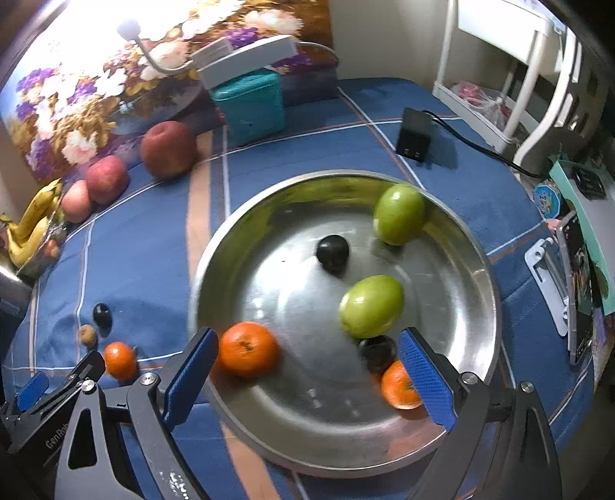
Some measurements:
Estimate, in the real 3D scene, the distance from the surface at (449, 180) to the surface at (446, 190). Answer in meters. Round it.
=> 0.02 meters.
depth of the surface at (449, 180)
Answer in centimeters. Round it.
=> 23 centimeters.
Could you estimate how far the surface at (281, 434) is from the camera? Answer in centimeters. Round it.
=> 13 centimeters.
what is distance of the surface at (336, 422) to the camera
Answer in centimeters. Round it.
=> 14 centimeters.
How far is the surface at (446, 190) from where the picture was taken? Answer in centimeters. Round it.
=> 22 centimeters.
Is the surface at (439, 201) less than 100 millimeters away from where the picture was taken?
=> Nope.
